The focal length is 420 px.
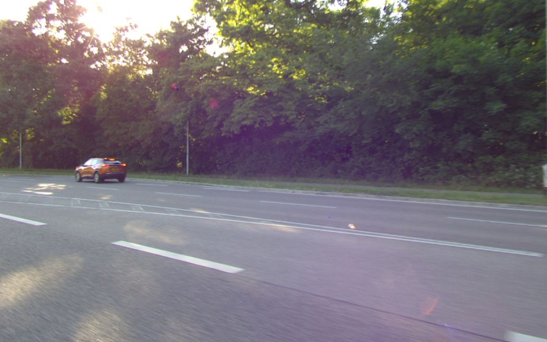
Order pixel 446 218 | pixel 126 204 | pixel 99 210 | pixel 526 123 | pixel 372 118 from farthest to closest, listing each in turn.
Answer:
1. pixel 372 118
2. pixel 526 123
3. pixel 126 204
4. pixel 99 210
5. pixel 446 218

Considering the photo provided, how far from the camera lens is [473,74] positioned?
18.0 m

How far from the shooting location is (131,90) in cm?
3710

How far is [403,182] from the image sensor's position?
20.5 meters

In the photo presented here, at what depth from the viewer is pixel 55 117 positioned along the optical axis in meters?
37.5

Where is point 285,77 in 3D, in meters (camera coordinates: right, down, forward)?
(0.81, -6.06, 27.77)

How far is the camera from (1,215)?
11134 mm

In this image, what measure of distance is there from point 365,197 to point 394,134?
275 inches

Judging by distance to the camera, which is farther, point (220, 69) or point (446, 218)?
point (220, 69)

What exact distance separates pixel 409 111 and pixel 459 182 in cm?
476

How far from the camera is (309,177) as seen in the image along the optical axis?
2501 cm

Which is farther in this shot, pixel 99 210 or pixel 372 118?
pixel 372 118

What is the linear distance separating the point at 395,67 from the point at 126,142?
2707 centimetres

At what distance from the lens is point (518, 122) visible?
18.0 metres

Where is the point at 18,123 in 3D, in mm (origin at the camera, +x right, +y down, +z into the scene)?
(-22320, -4010, 35442)

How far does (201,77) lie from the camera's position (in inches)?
1090

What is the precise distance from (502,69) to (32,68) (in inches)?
1545

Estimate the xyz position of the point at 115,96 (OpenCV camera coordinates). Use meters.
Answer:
(-14.87, -6.86, 38.57)

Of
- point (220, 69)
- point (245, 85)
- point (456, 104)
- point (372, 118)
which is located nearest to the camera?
point (456, 104)

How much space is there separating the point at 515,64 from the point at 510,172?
6319mm

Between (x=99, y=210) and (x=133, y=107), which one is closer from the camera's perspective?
(x=99, y=210)

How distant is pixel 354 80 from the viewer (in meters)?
21.7

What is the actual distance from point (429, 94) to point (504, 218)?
10.1 meters
